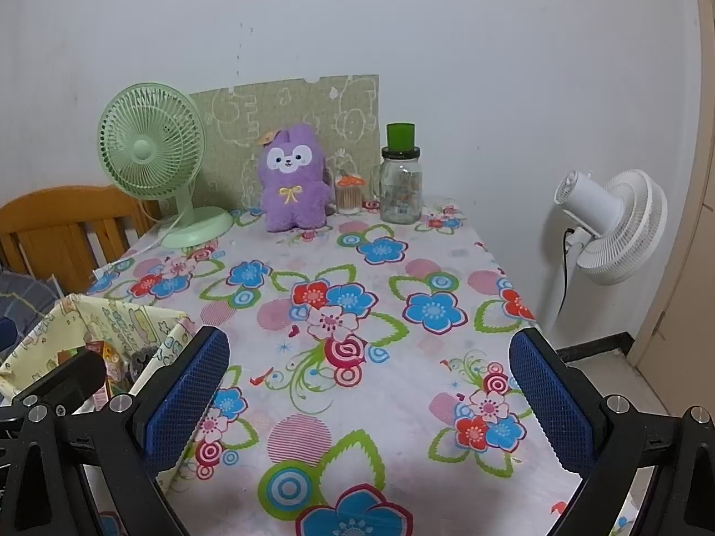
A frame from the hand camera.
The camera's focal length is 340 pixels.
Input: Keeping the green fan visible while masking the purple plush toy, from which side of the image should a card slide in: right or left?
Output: right
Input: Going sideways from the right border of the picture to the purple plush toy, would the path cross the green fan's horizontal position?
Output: no
